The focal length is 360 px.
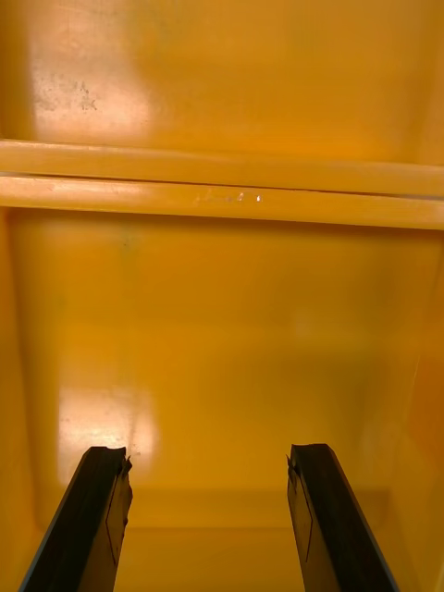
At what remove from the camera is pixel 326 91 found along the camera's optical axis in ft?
0.743

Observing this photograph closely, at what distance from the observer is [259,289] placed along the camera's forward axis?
25.8 cm

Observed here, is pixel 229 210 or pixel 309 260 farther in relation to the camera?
pixel 309 260

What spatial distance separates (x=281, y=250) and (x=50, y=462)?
247mm

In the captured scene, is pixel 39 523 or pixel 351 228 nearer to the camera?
pixel 351 228

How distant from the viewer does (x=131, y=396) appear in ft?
0.906

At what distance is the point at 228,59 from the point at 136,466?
0.302 m

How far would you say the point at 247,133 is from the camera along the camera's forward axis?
0.231m

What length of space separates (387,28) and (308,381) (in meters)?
0.240

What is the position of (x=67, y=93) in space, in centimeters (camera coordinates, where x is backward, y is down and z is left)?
(-22.1, -11.9, 9.0)

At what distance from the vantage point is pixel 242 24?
0.705 ft

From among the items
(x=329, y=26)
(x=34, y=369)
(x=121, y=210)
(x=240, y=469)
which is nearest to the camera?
(x=121, y=210)

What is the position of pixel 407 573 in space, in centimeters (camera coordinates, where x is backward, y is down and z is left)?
(-28.2, 22.5, -15.2)

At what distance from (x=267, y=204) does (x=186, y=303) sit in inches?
4.13

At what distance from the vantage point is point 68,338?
10.32 inches

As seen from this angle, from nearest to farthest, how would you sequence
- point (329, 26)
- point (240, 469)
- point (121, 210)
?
point (121, 210) < point (329, 26) < point (240, 469)

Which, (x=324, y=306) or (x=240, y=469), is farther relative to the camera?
(x=240, y=469)

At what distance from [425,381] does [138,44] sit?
0.995 feet

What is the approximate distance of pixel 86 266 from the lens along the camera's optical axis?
249mm

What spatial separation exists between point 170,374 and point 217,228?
0.374 feet

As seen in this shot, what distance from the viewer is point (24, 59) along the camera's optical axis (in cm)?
21.5

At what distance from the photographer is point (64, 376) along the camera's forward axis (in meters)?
0.270

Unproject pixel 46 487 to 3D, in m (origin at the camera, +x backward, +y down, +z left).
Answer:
(-0.296, 0.165, 0.137)
